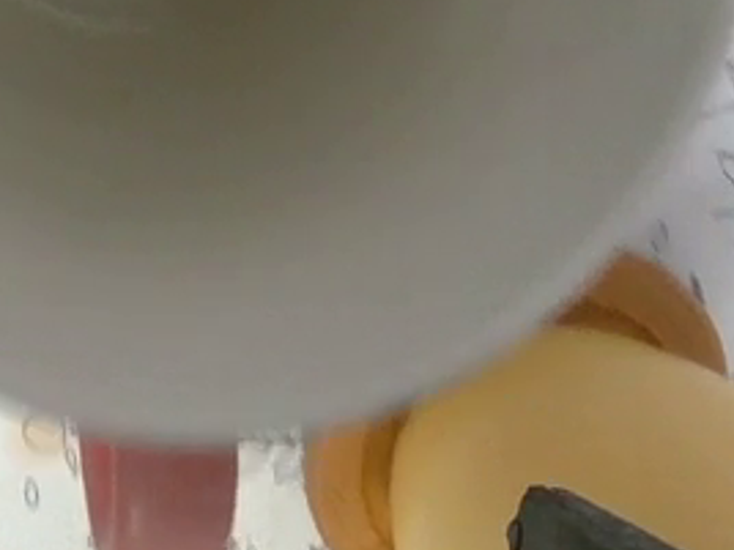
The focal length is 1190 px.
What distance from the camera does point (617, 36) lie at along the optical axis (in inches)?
4.23

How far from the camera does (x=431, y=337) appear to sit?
0.107 meters

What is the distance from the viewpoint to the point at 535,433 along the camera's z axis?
19.8cm

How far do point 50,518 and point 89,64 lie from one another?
98 millimetres

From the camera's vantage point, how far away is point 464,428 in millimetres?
212

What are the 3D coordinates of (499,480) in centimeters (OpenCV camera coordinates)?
(2.1, 3.4, 19.6)

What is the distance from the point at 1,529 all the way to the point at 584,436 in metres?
0.117

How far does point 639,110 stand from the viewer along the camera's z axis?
0.105m

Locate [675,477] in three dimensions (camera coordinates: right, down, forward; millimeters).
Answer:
(43, 29, 177)

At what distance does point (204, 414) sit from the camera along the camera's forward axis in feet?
0.330

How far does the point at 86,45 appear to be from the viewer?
183 mm

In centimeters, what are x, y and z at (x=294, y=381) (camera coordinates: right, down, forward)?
(-0.7, 0.9, 10.5)

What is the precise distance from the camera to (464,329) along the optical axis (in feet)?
0.351

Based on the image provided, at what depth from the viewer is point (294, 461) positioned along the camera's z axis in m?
0.243
